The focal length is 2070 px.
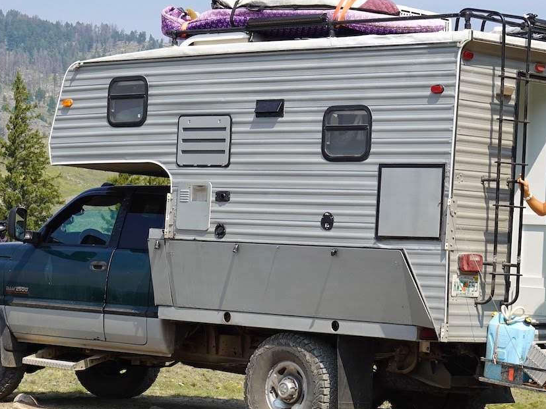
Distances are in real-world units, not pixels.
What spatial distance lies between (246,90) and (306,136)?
98 cm

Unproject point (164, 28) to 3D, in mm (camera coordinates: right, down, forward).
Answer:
(-1069, -1735, 20408)

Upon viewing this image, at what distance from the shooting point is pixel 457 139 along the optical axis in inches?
634

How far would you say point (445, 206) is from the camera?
16103 millimetres

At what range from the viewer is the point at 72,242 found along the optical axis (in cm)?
2109

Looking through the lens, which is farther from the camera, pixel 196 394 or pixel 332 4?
pixel 196 394

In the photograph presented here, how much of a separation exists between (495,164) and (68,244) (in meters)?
6.05

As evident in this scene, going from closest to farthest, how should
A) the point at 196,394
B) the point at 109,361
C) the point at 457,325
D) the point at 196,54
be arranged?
1. the point at 457,325
2. the point at 196,54
3. the point at 109,361
4. the point at 196,394

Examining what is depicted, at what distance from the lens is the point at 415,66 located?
16534 mm

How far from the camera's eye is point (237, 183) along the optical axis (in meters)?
18.4

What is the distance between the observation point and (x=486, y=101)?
16.4 metres

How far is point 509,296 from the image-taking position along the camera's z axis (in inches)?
643

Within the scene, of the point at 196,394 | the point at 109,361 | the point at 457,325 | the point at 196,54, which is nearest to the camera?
the point at 457,325

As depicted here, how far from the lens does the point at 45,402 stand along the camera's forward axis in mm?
23135

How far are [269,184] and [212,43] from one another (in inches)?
78.6

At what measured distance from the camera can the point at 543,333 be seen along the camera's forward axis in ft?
55.4

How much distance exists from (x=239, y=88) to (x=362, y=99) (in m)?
1.73

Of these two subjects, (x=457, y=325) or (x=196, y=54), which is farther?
(x=196, y=54)

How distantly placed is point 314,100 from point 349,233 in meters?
1.28

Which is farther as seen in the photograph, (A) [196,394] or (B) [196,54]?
(A) [196,394]

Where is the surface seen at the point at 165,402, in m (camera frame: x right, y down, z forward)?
(-1.27, 2.34, 24.44)

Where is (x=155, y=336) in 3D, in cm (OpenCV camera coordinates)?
(-110, 124, 1942)

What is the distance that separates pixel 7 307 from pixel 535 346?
762 cm
